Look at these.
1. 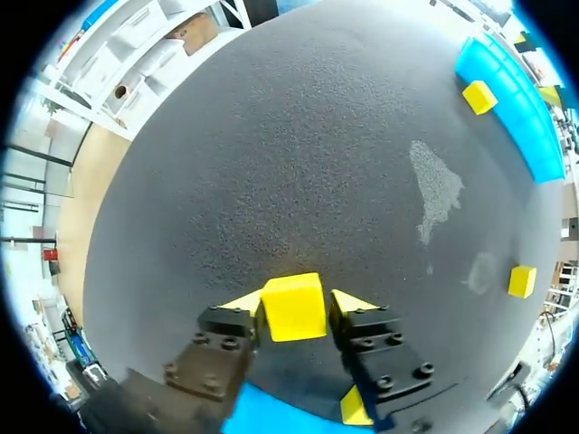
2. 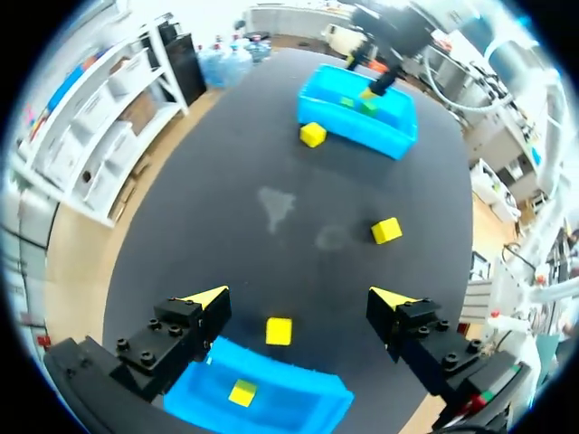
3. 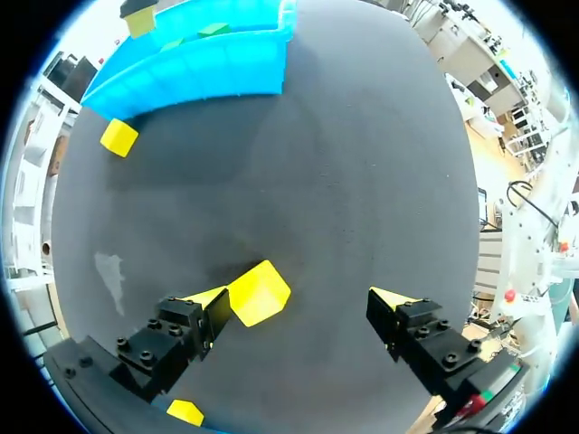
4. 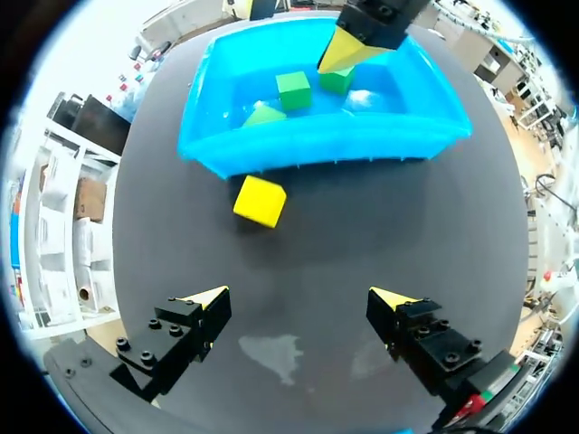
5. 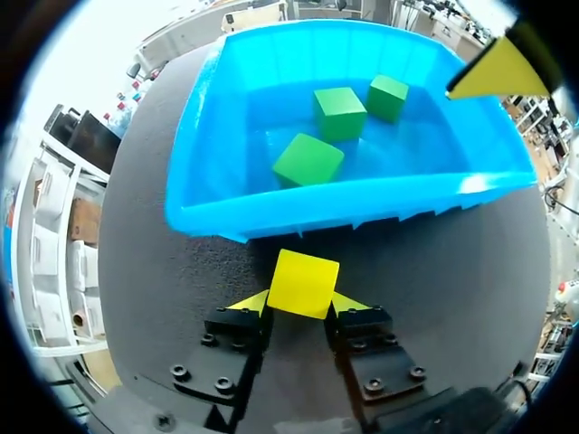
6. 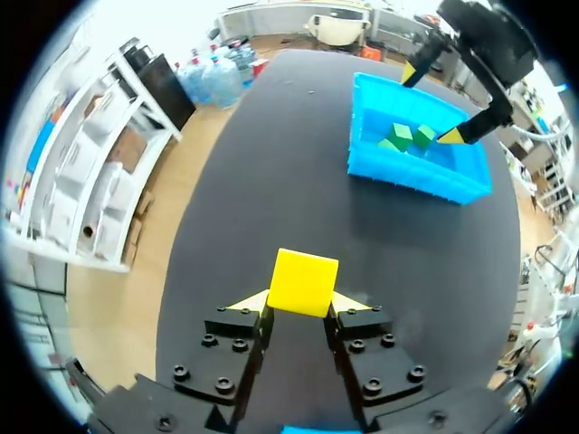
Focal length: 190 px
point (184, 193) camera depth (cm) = 108.9
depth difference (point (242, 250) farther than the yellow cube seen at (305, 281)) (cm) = 14.7
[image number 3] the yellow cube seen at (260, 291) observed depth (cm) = 10.5
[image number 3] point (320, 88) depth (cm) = 15.2
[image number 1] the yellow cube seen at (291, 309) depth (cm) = 8.6
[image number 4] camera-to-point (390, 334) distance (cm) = 7.0
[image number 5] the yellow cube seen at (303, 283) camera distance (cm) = 8.7
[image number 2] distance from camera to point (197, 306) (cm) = 6.9
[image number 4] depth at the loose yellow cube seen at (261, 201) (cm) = 14.2
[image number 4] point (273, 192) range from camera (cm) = 14.3
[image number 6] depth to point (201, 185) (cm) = 26.4
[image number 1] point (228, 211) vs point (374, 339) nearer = point (374, 339)
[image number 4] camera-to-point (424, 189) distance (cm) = 16.1
